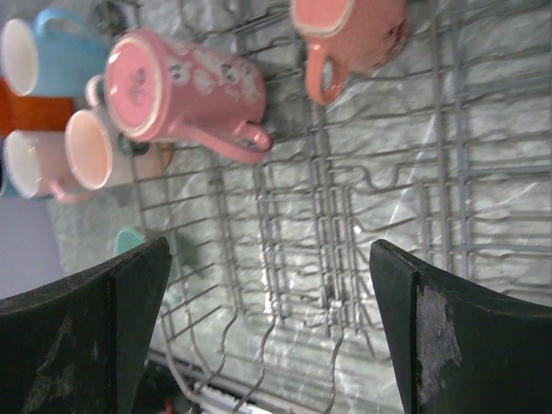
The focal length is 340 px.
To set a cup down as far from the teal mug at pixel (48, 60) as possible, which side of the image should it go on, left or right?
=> Right.
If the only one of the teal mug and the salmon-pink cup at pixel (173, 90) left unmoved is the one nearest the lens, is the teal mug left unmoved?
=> No.
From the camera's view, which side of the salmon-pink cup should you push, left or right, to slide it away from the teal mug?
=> Left.
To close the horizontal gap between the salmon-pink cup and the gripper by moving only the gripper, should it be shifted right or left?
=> Left.
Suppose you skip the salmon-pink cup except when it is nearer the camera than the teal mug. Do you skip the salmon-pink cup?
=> No.
